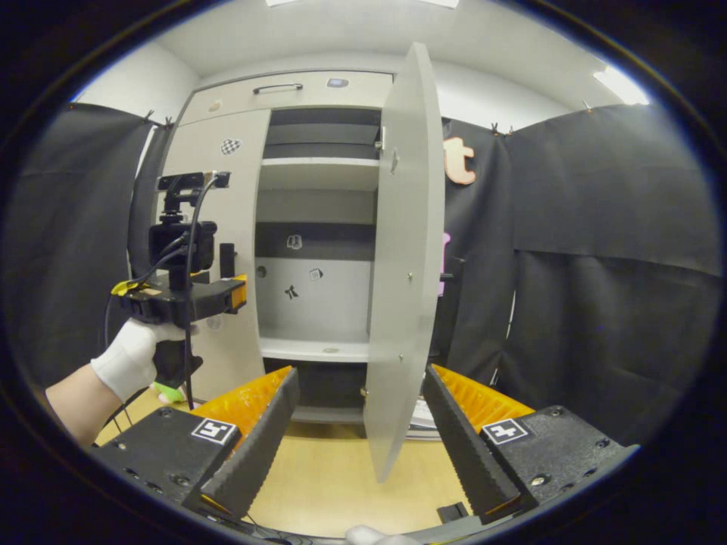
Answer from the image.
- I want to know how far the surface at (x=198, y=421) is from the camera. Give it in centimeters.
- 6.1 centimeters.
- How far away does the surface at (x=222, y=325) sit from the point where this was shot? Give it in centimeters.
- 42.2 centimeters.
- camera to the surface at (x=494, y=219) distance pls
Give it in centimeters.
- 99.6 centimeters.
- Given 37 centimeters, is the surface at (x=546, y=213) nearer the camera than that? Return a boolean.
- False
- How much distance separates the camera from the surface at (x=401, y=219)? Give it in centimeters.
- 26.9 centimeters.
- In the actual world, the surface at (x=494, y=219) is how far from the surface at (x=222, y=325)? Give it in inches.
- 44.9 inches.
